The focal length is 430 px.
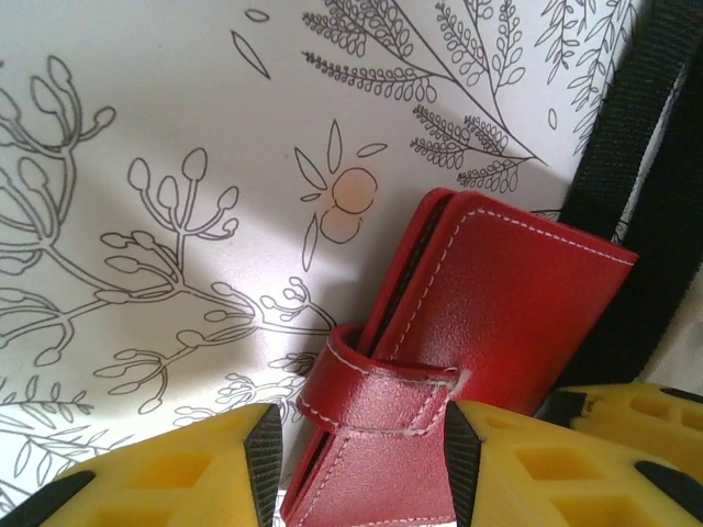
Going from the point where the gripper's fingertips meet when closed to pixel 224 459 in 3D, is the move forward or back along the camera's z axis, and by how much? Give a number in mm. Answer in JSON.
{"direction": "back", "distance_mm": 27}

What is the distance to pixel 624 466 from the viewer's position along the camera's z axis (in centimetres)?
6.3

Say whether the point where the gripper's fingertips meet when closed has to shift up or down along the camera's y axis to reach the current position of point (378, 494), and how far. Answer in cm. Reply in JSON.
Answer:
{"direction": "down", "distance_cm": 3.0}

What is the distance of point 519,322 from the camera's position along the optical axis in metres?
0.105

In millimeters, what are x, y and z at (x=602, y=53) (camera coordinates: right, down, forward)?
(60, -51, 103)

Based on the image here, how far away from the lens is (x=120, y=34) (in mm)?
64

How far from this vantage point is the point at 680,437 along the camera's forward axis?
0.116 m

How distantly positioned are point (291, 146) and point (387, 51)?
26mm

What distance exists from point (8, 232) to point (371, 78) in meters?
0.069

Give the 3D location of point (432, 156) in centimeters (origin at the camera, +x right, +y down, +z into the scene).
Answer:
(1.7, -2.4, 9.6)

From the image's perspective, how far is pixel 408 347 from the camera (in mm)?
95

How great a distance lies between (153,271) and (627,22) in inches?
4.80

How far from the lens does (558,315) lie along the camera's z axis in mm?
111

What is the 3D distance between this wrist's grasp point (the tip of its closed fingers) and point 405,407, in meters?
0.013

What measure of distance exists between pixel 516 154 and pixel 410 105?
1.33 inches

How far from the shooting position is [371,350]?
0.097 m

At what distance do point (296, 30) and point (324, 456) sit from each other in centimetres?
9.2

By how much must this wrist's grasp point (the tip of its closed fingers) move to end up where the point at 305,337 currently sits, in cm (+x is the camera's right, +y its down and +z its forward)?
(-1.4, -1.6, 1.1)

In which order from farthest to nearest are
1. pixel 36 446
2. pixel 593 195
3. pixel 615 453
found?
1. pixel 593 195
2. pixel 36 446
3. pixel 615 453

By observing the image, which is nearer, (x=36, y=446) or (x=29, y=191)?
(x=29, y=191)

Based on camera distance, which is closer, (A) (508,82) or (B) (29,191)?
(B) (29,191)

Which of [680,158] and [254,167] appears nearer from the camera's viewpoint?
[254,167]

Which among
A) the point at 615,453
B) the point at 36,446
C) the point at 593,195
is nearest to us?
the point at 615,453

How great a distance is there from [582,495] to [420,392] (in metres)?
0.046

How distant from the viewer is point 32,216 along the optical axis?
0.070m

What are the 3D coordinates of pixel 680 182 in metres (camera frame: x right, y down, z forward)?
(0.095, -0.024, 0.124)

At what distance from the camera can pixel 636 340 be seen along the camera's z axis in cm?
14.1
